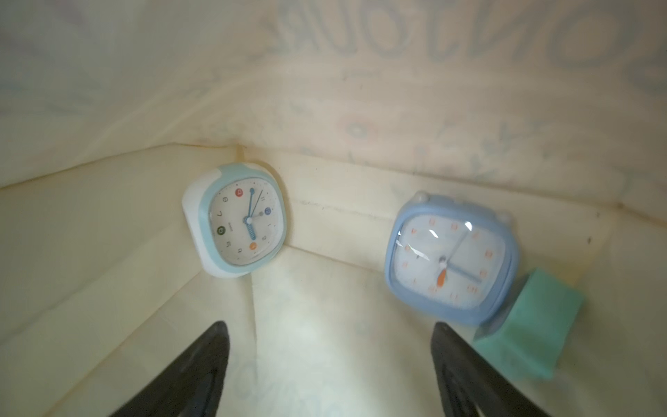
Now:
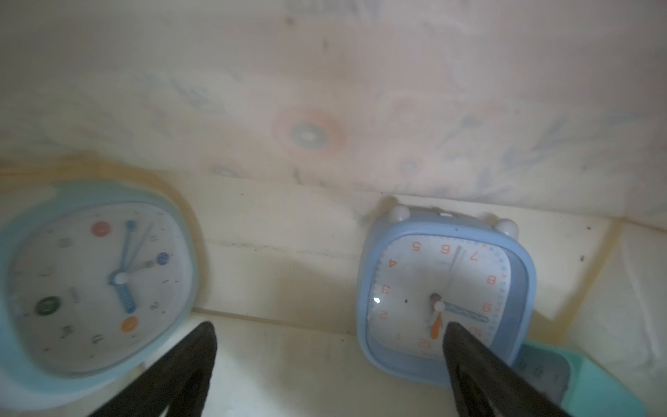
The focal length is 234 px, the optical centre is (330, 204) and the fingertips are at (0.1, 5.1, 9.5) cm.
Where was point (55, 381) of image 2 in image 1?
[227, 266]
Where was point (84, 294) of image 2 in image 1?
[234, 227]
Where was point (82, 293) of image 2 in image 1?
[233, 226]
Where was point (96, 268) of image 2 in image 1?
[238, 213]
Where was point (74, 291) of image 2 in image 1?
[230, 224]
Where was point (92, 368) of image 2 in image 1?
[239, 263]
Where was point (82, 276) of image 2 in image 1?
[232, 217]
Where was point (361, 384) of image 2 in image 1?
[386, 307]
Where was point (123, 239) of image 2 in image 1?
[249, 198]
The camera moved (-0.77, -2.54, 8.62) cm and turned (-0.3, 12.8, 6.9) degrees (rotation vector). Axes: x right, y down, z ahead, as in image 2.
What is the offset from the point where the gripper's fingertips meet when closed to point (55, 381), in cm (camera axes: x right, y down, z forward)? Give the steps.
Match in image 1: (227, 266)
Lens distortion: small
Without the rotation = (227, 266) rotated by (0.3, -12.8, -6.9) degrees = (167, 290)
Shift in x = 167 − 55 = 112 px
Pixels from centre = 167 − 330 = -163 px
Depth = (focal length × move right − pixels from centre × move ahead) / shift = (234 × (-0.77) − (-163) × 8.62) / 112 = (-180.18 − (-1405.06)) / 112 = 1224.88 / 112 = 10.9 cm
Right of the camera ≈ -12.9 cm
Down from the camera ≈ 7.7 cm
Offset = (right, down, depth) − fingertips = (-12.9, 7.7, 10.9) − (0.1, 5.1, 9.5) = (-13.0, 2.6, 1.4) cm
Is that point where the fingertips would close? no
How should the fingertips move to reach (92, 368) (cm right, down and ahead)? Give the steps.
Match in image 1: (239, 263)
Lens distortion: small
Without the rotation = (239, 263) rotated by (0.3, -12.8, -6.9) degrees = (181, 284)
Shift in x = 181 − 92 = 89 px
Pixels from centre = 181 − 330 = -149 px
Depth = (focal length × move right − pixels from centre × move ahead) / shift = (234 × (-0.77) − (-149) × 8.62) / 89 = (-180.18 − (-1284.38)) / 89 = 1104.2 / 89 = 12.4 cm
Right of the camera ≈ -12.7 cm
Down from the camera ≈ 8.1 cm
Offset = (right, down, depth) − fingertips = (-12.7, 8.1, 12.4) − (0.1, 5.1, 9.5) = (-12.8, 3.0, 2.9) cm
Is that point where the fingertips would close? no
